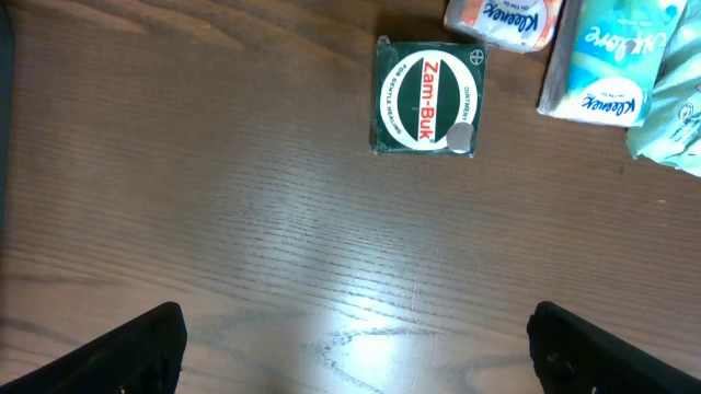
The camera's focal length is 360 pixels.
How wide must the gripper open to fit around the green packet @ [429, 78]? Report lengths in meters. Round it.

0.06 meters

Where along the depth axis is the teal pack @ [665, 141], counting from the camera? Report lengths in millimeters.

200 millimeters

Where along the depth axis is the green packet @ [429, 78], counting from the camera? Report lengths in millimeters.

197 millimeters

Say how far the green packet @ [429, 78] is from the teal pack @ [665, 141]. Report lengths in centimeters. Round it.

14 centimeters

